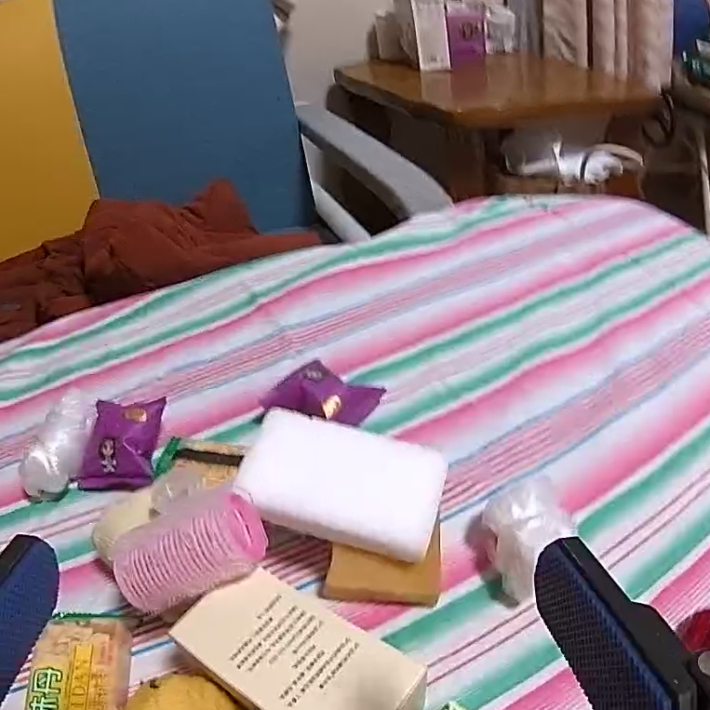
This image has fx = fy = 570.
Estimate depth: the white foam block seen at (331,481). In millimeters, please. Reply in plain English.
In camera coordinates, the white foam block seen at (331,481) has a depth of 267 millimeters.
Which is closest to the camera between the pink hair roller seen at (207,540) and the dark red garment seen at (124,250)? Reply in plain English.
In this photo, of the pink hair roller seen at (207,540) and the dark red garment seen at (124,250), the one closer to the camera is the pink hair roller.
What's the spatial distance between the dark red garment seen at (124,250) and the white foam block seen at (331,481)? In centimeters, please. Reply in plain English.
The distance from the dark red garment seen at (124,250) to the white foam block seen at (331,481) is 37.6 centimeters.
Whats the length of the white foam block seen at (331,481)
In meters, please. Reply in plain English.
Measured end to end, the white foam block seen at (331,481) is approximately 0.096 meters.
